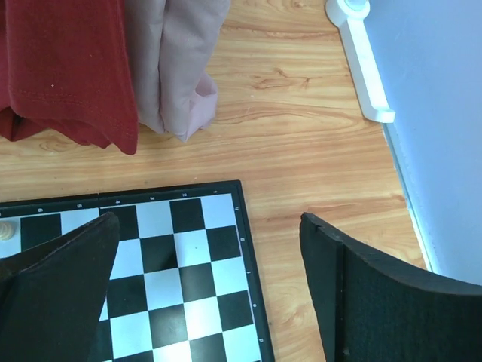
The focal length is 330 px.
the red garment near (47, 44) left or right of hand: Left.
the board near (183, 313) left or right of hand: Left.
end effector approach distance the board: 0.6 inches.
